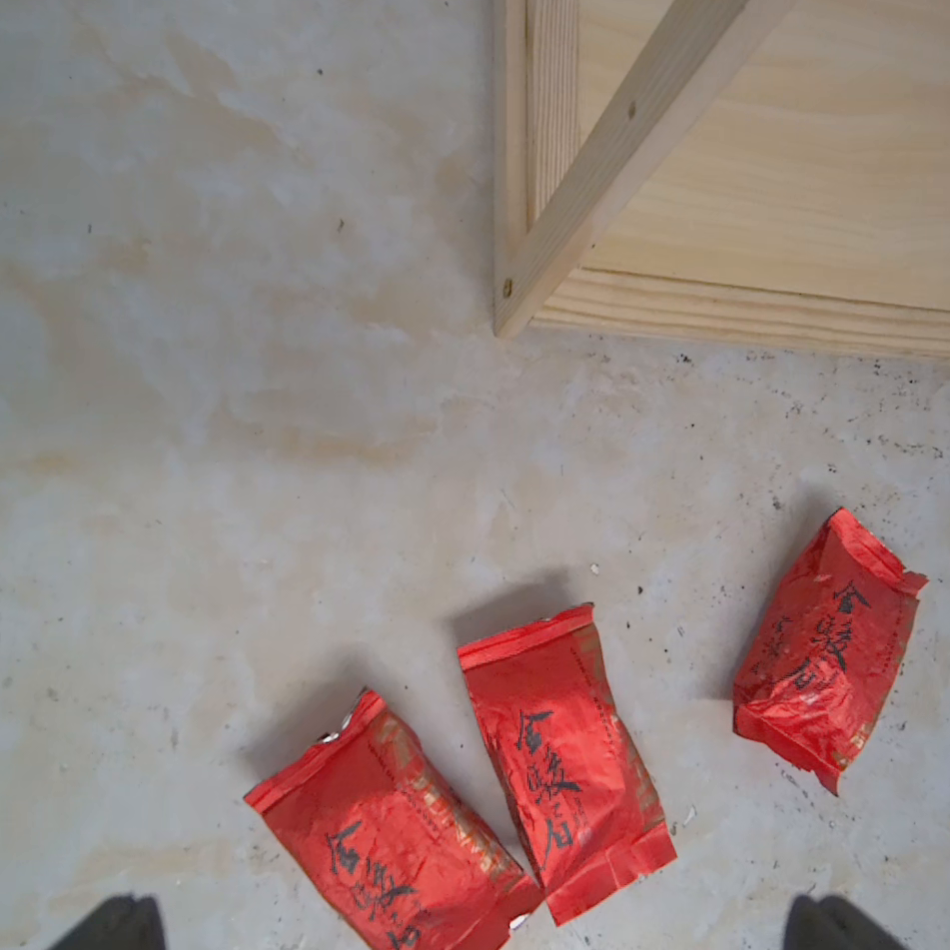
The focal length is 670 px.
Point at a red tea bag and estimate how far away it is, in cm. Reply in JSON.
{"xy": [827, 652], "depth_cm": 25.9}
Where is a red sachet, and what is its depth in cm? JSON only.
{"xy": [581, 793], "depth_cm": 24.4}
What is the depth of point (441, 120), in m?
0.27
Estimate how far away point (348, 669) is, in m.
0.25
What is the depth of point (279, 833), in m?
0.22
